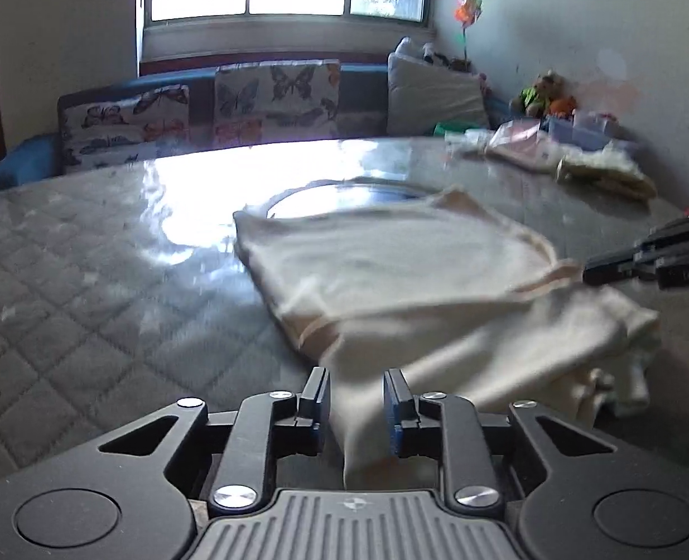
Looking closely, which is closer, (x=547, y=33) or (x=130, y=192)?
(x=130, y=192)

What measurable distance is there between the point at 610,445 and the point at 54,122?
7.501 ft

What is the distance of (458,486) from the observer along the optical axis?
65 millimetres

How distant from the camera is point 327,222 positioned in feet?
1.42

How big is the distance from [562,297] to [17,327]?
1.481 ft

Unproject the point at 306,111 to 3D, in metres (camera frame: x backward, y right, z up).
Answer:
(-1.867, -0.185, 0.801)

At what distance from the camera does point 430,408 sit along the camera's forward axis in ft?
0.36

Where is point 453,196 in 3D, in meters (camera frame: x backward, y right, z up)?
(-0.496, 0.134, 0.104)

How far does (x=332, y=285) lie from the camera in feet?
1.08

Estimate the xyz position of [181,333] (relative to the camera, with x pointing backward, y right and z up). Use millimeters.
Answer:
(-276, -115, -37)

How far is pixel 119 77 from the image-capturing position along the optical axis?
164.5cm

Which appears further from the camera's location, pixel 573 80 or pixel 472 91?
pixel 472 91

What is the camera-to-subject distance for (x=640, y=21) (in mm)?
1291

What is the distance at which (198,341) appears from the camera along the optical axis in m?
0.27

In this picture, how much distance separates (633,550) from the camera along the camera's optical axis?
3.8 cm

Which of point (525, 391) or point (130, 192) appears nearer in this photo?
point (525, 391)

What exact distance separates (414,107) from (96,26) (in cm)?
170.5

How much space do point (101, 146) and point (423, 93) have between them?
1.61 m

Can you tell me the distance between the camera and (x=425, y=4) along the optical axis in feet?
8.78

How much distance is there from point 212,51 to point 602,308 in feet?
8.65

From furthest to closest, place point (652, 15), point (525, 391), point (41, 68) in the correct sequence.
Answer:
1. point (41, 68)
2. point (652, 15)
3. point (525, 391)

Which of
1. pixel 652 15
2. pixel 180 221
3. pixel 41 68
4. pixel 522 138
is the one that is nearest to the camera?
pixel 180 221

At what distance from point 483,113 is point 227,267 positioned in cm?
217.4
